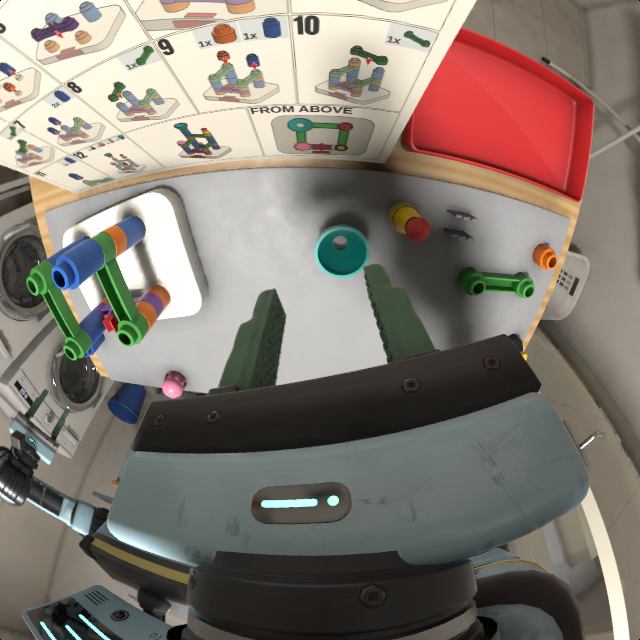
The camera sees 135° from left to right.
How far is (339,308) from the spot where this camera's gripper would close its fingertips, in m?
0.21

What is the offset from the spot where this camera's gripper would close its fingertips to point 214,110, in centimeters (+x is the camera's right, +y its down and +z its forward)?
(-8.5, -15.1, 0.8)

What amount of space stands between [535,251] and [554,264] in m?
0.04

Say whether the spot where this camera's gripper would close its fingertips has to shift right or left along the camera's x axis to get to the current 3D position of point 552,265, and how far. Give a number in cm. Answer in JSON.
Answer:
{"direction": "right", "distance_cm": 33.4}

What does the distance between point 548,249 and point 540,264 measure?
2.6 centimetres

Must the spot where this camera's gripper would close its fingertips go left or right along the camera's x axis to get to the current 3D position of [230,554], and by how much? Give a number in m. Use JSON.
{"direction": "left", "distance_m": 0.017}

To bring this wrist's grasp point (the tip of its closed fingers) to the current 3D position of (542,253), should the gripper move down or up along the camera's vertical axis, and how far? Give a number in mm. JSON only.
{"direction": "up", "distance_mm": 78}

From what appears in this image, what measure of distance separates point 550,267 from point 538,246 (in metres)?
0.04

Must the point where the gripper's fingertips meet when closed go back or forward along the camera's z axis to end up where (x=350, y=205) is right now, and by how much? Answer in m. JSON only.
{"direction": "forward", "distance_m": 0.133}

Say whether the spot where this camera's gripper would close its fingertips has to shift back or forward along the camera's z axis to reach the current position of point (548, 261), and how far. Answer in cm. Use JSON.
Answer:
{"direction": "forward", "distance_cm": 12.8}

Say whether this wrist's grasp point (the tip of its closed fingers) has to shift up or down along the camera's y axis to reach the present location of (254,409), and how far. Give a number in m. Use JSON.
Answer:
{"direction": "down", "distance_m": 0.038}

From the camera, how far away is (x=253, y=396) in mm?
68

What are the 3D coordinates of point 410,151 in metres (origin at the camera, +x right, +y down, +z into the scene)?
(0.096, -0.179, 0.241)

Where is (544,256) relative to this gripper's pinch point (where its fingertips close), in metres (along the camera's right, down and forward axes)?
(0.316, -0.074, 0.135)

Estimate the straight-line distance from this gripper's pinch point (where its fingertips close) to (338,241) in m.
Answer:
0.18

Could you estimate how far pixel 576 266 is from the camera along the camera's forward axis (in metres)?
0.99

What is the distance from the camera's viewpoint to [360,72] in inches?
4.86

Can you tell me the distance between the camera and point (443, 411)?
0.05 m

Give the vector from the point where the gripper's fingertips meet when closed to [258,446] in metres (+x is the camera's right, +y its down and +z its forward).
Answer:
(-0.015, 0.044, -0.097)

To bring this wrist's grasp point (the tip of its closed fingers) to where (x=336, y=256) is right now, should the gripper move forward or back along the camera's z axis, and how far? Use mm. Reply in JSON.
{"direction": "forward", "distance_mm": 144}
